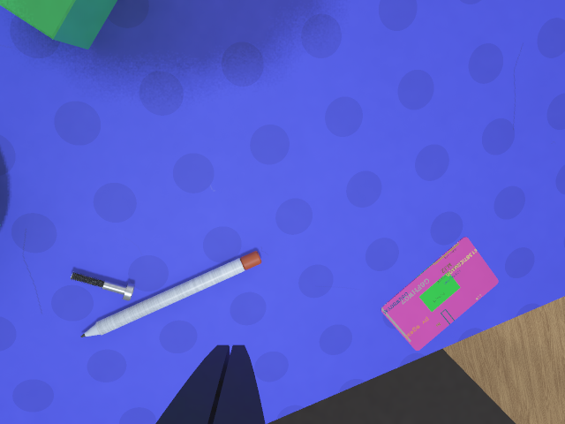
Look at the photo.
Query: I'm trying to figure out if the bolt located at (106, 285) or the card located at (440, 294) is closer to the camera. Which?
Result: bolt
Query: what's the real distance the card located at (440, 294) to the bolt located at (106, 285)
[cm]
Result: 24.6
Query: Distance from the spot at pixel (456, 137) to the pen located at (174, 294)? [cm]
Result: 22.4
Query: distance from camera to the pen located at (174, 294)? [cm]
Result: 31.3
